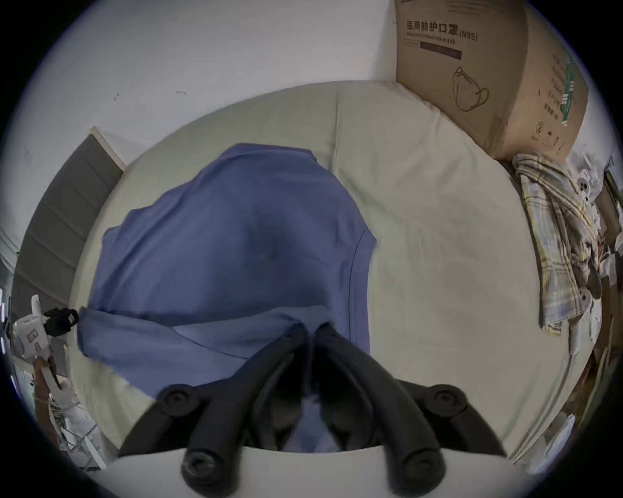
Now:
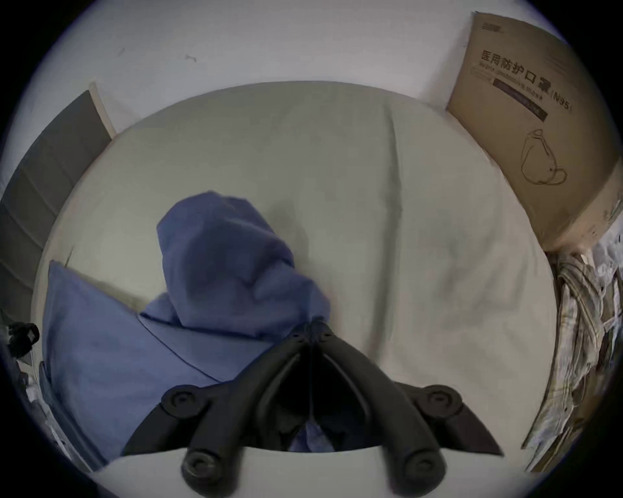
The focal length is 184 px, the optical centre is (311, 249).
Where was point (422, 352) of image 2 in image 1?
[357, 201]
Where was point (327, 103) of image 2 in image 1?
[292, 101]
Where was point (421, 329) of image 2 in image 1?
[354, 191]
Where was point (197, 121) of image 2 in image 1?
[203, 134]
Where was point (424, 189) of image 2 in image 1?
[355, 133]
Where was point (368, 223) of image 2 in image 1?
[316, 155]
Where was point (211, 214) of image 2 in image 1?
[236, 157]
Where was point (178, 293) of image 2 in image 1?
[222, 194]
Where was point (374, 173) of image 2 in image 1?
[321, 133]
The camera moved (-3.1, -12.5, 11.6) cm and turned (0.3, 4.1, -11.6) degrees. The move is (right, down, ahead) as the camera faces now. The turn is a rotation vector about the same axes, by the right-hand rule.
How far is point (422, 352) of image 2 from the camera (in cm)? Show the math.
Same point in image 1: (357, 201)
Lens distortion: too large to triangulate
Depth ≈ 10.9 cm
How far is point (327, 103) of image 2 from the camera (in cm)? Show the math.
Same point in image 1: (292, 101)
Lens distortion: too large to triangulate
Depth ≈ 30.1 cm
